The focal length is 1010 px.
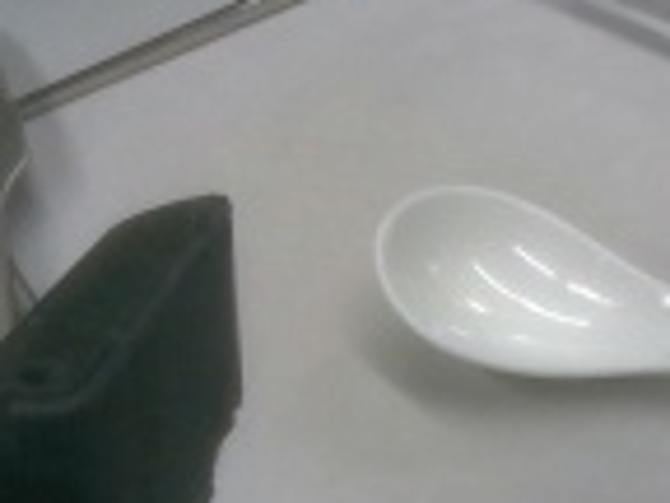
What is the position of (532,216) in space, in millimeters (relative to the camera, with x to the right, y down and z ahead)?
(44, -8, 220)

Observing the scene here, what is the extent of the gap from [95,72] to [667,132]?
175mm

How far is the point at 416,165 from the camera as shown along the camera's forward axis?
0.262 meters

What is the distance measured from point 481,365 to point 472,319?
0.037 feet

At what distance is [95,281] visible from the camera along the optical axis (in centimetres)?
8.5

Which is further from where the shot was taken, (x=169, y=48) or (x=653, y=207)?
(x=169, y=48)

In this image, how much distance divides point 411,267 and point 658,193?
0.224ft

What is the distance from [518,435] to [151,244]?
0.130m

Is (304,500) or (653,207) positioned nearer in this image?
(304,500)

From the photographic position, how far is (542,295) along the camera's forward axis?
0.211 meters

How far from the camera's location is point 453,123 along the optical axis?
0.270 meters

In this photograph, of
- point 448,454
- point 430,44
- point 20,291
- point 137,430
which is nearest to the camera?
point 137,430

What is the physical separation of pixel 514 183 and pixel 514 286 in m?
0.045

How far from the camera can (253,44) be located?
314 millimetres

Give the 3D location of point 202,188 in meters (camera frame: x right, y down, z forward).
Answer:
(-0.034, -0.017, 0.274)

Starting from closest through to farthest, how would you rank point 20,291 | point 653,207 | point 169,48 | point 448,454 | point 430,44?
point 448,454 → point 653,207 → point 20,291 → point 430,44 → point 169,48

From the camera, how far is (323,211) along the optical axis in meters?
0.259

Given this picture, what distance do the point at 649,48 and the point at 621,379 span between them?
11.0 cm

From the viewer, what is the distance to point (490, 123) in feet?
0.874

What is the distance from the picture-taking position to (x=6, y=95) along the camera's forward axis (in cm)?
29.7

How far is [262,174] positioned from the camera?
0.894 ft

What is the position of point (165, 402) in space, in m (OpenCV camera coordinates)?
(-0.013, 0.012, 0.083)
